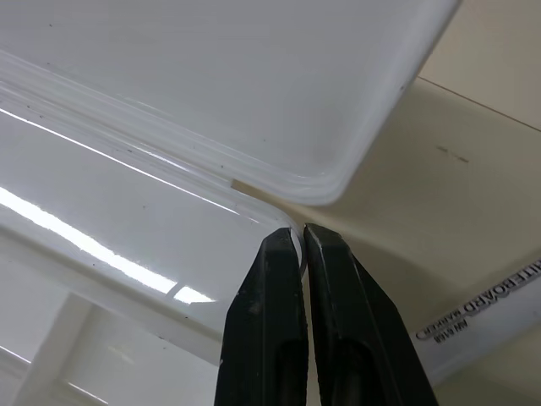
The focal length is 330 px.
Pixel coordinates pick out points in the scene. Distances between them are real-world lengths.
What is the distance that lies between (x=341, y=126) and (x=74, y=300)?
0.107 meters

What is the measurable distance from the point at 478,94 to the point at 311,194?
9.2cm

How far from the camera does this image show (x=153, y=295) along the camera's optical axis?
10.7 cm

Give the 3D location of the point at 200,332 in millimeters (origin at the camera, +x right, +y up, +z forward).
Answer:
(-20, -40, 102)

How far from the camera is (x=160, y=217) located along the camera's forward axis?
11.3cm

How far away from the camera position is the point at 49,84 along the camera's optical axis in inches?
5.16

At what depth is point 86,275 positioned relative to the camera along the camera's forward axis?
0.112 metres

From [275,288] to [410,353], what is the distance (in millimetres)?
28

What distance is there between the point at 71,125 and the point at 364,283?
119 mm

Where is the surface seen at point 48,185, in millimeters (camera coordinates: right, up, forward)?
(-81, 7, 122)

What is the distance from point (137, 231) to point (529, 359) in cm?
13.7

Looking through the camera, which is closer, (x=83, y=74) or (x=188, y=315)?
(x=188, y=315)

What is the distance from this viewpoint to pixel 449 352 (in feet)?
0.364

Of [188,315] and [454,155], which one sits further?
[454,155]

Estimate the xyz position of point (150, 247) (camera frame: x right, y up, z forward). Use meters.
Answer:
(-0.039, -0.015, 0.111)

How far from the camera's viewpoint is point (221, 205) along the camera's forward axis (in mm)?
112

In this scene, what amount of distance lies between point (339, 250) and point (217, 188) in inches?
1.98

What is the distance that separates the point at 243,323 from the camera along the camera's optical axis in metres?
0.064

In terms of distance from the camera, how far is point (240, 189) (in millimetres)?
112

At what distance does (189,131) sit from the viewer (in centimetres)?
11.8
